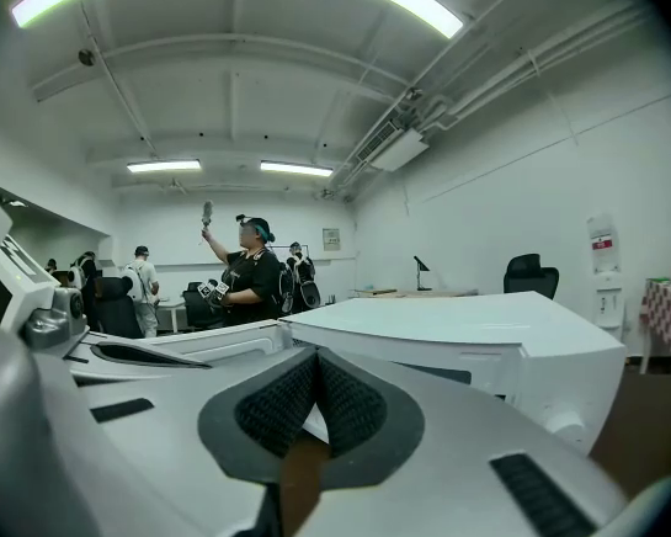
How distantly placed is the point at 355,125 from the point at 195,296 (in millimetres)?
3919

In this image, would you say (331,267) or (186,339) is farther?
(331,267)

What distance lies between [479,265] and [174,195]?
18.172 feet

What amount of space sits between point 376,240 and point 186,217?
13.349ft

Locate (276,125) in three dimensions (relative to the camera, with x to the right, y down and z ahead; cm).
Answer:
(-88.9, -222.9, 235.0)

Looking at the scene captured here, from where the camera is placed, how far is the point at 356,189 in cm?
434.7

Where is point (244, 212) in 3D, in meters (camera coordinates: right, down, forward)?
(-1.939, -1.197, 3.599)

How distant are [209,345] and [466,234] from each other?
2.802m

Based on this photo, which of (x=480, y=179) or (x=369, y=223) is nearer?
(x=480, y=179)

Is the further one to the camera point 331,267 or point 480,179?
point 331,267

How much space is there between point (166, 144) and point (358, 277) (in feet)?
15.623

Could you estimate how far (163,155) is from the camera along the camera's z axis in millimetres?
2005

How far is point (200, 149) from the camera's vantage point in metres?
2.210

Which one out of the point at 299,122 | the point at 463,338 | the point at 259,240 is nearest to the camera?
the point at 463,338

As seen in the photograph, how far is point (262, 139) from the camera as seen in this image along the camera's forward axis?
2596mm

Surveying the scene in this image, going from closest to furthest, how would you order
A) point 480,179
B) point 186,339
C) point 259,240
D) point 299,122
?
point 186,339 < point 259,240 < point 480,179 < point 299,122

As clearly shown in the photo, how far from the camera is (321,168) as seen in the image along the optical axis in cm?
280.0

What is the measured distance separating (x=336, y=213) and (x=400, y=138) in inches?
97.49

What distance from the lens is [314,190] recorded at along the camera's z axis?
3.952 m

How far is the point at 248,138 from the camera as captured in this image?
8.174 ft

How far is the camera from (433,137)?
2369mm

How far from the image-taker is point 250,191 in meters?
3.653

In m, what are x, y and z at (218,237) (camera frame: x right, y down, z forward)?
(-2.404, -0.640, 3.380)
